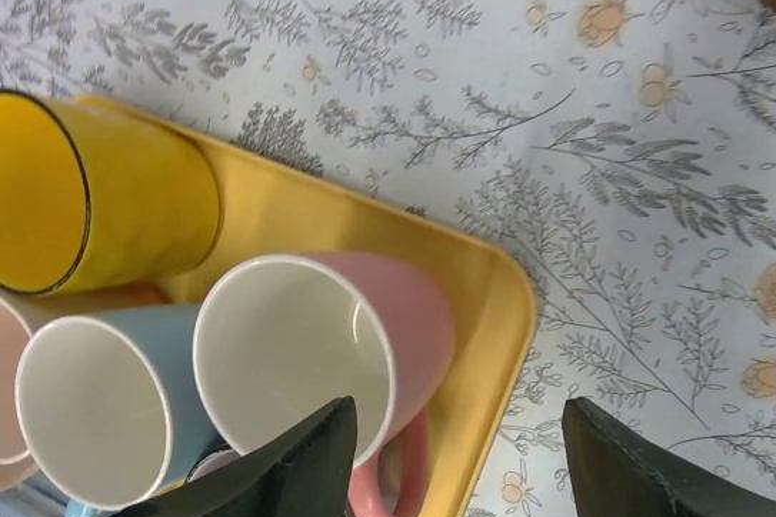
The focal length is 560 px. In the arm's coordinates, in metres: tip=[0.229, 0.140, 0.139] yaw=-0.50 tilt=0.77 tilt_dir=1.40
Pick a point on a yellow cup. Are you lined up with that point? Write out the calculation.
Yellow cup: at (109, 197)
Spot straight below the gripper: (544, 335)
Offset right in the image ≈ -0.174 m
Offset up in the image ≈ 0.064 m
Image right, in the arm's axes = (cos(yaw), sin(yaw)) = (cos(-0.50), sin(-0.50)) = (0.878, -0.479)
Image up, in the arm's axes = (-sin(yaw), cos(yaw)) = (0.479, 0.878)
Move = offset right × image right + offset up × image up = -0.174 × (0.878, -0.479) + 0.064 × (0.479, 0.878) = (-0.122, 0.140) m
Goal = tip + move = (0.229, 0.140) + (-0.122, 0.140) = (0.107, 0.280) m
Distance to move = √((-0.122)² + 0.140²) = 0.186 m
Lined up (within 0.02 m)? 0.186 ≥ 0.02, so no
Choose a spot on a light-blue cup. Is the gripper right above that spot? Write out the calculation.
Light-blue cup: at (116, 423)
Spot straight below the gripper: (544, 335)
Offset right in the image ≈ -0.183 m
Offset up in the image ≈ -0.038 m
Image right, in the arm's axes = (cos(yaw), sin(yaw)) = (cos(-0.50), sin(-0.50)) = (0.878, -0.479)
Image up, in the arm's axes = (-sin(yaw), cos(yaw)) = (0.479, 0.878)
Move = offset right × image right + offset up × image up = -0.183 × (0.878, -0.479) + (-0.038) × (0.479, 0.878) = (-0.179, 0.054) m
Goal = tip + move = (0.229, 0.140) + (-0.179, 0.054) = (0.050, 0.194) m
Distance to move = √((-0.179)² + 0.054²) = 0.187 m
Lined up (within 0.02 m)? 0.187 ≥ 0.02, so no
